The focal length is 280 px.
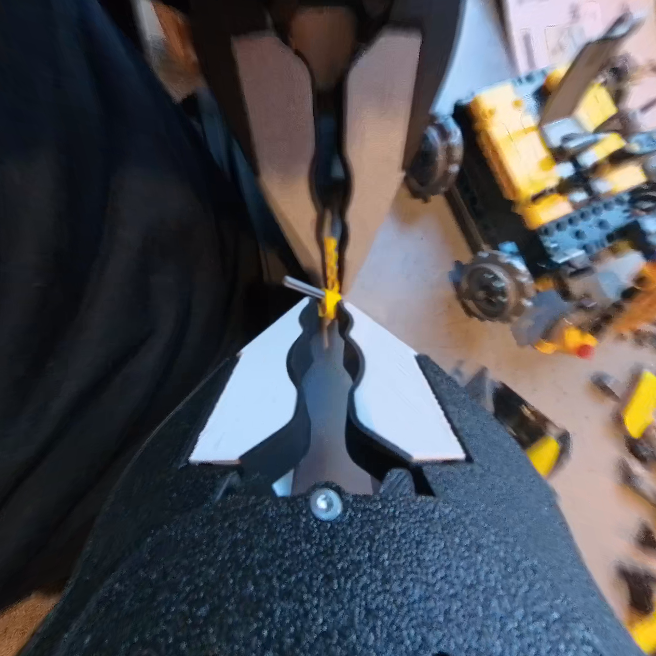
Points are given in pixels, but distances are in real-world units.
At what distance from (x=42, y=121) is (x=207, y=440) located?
0.116m

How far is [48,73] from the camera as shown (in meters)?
0.093

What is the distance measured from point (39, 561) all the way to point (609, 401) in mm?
309

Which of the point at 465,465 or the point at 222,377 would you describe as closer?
the point at 465,465

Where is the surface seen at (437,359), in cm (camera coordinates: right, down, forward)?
(6.4, 1.9, 16.1)

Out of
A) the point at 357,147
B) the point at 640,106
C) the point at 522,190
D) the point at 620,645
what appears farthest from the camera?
the point at 640,106

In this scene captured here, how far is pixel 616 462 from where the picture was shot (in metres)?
0.165

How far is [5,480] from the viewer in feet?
0.293

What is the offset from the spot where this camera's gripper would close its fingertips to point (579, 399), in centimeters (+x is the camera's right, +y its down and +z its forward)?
(15.4, 5.8, 1.5)

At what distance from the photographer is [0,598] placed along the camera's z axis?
0.120 metres

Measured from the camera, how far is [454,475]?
61 mm

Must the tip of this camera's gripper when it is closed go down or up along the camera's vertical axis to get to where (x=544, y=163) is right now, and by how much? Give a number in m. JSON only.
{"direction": "up", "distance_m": 0.068}

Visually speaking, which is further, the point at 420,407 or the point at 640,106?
the point at 640,106

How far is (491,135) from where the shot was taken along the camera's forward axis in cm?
13.7

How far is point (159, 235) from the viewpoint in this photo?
12.3 cm

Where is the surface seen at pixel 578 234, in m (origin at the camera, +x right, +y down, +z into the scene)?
(0.134, -0.050, 0.147)

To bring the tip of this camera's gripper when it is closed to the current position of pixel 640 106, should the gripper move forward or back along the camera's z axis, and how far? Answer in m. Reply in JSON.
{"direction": "forward", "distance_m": 0.046}

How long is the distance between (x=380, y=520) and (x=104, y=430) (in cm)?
12.3

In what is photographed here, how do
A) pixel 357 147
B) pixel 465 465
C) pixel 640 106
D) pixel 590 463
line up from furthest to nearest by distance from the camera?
pixel 640 106, pixel 590 463, pixel 357 147, pixel 465 465

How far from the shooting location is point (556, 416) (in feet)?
0.539

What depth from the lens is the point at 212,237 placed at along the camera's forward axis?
150 millimetres

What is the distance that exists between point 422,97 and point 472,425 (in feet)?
0.376

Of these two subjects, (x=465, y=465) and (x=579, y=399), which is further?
(x=579, y=399)

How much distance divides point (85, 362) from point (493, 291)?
18.5 cm

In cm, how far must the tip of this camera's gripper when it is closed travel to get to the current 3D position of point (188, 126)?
13.8

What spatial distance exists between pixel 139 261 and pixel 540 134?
0.201m

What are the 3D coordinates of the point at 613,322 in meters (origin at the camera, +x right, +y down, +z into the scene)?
(0.140, -0.003, 0.135)
